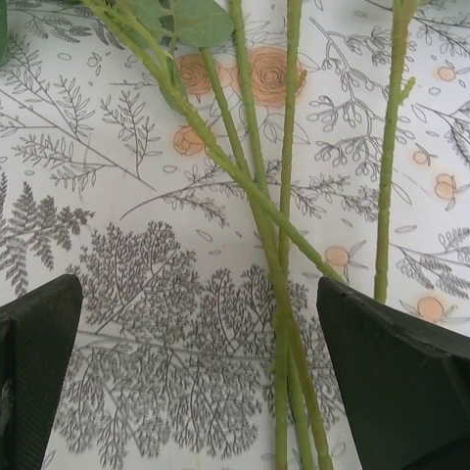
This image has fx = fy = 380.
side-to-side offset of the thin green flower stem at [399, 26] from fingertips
Right: 11.1 cm.
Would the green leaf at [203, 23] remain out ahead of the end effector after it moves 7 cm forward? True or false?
True.
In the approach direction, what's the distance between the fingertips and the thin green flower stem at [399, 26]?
14.5 cm.
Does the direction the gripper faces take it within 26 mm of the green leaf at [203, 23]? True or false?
False.
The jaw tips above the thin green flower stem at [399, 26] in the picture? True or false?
False.
